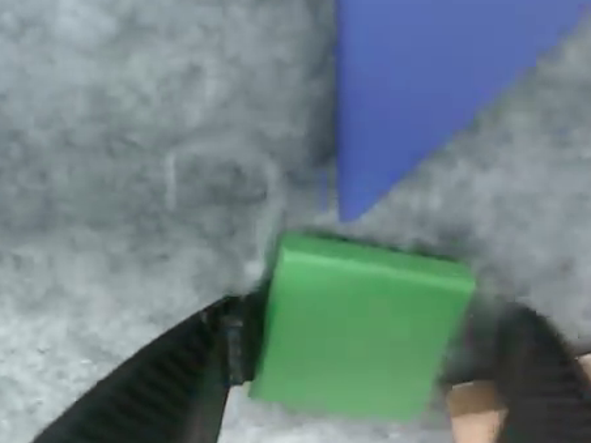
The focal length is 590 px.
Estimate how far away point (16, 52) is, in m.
0.094
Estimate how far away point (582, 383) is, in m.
0.092
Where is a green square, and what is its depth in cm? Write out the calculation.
Position in the image: (361, 318)
Edges: (266, 314), (443, 348)
Apparent size = √((443 - 266)² + (348 - 314)²) = 180 px
Actual size ≈ 3.3 cm
Depth = focal length · actual size / apparent size = 590 · 3.3 / 180 = 10.8 cm
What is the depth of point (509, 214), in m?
0.107
